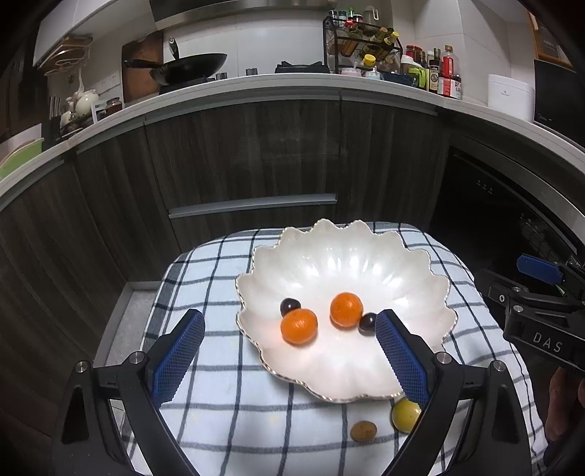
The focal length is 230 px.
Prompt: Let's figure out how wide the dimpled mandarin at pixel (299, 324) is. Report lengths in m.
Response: 0.044 m

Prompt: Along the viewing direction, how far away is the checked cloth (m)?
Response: 0.193 m

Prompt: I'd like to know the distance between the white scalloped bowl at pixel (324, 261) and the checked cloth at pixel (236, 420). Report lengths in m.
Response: 0.271 m

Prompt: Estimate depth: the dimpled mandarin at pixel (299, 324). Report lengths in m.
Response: 0.252 m

